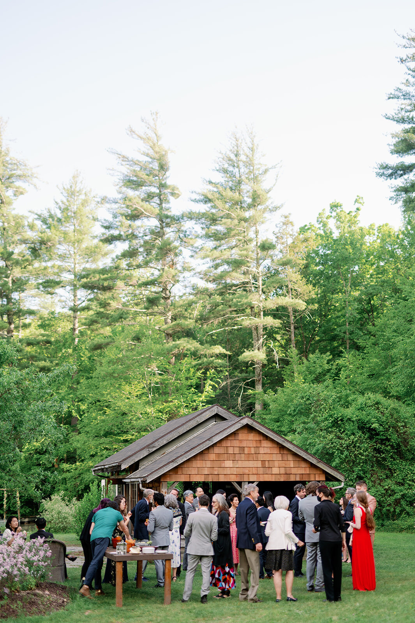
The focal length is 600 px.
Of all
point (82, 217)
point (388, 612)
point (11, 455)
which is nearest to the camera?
point (388, 612)

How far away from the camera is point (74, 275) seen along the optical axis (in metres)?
38.8

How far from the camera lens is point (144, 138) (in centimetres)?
3628

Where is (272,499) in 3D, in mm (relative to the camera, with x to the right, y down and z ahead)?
(1593, 4604, 14773)

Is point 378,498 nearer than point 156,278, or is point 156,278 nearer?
point 378,498

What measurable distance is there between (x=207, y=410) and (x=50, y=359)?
19.4m

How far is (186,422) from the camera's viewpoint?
1867 cm

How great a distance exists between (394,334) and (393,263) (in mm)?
11371

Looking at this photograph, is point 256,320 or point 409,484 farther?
point 256,320

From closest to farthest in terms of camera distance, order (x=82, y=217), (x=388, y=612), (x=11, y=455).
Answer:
(x=388, y=612), (x=11, y=455), (x=82, y=217)

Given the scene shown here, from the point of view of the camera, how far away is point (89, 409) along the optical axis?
32781 mm

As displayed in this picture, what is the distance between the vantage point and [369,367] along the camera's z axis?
29656 mm

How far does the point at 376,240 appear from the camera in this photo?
41.8m

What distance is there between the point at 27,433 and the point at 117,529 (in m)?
3.09

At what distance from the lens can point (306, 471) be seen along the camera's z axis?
16.1 metres

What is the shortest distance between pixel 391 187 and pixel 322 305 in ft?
39.2

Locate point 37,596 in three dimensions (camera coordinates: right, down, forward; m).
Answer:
(-2.51, 4.22, 8.93)

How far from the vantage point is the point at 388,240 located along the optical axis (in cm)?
3888

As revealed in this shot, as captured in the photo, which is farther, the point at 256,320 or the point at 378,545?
the point at 256,320

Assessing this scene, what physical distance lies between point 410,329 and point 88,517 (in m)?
18.3

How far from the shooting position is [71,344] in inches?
1503

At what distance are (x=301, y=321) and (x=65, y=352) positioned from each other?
14.7 meters

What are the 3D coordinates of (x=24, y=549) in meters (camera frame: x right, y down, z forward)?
(-2.81, 3.66, 9.27)
